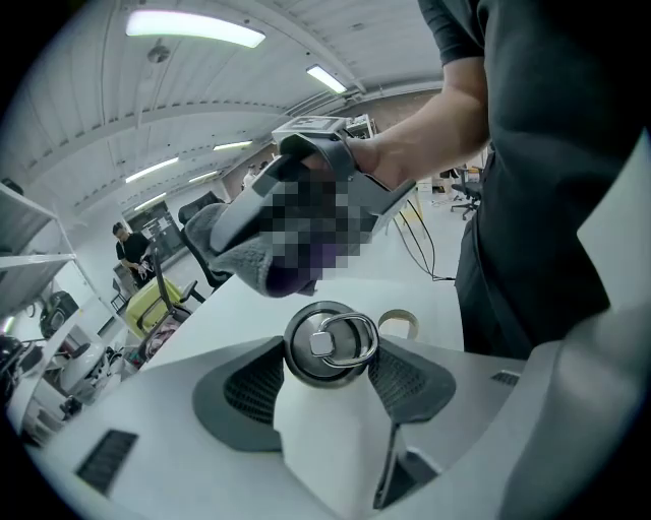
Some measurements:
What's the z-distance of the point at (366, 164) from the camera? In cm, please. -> 13.4 centimetres
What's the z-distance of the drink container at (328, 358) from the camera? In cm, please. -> 9.0 centimetres
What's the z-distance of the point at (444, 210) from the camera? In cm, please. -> 218.0 centimetres
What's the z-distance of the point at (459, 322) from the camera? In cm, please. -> 16.9 centimetres
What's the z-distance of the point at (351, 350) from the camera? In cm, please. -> 9.3 centimetres
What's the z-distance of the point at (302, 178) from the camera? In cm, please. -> 12.1 centimetres
